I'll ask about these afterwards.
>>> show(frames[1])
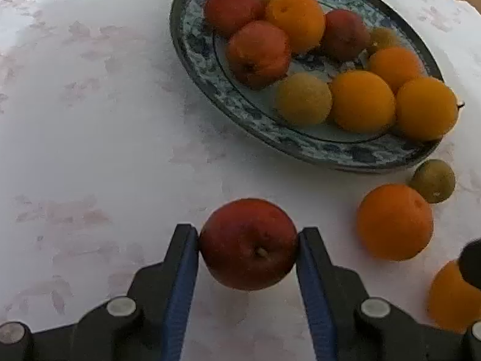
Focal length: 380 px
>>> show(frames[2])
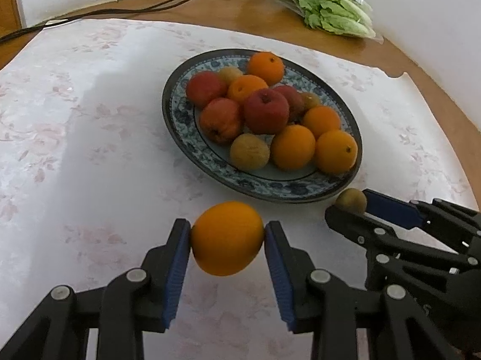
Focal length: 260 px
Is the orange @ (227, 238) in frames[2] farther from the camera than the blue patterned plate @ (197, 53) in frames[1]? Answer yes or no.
No
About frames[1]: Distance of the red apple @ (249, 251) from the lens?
Approximately 10.8 cm
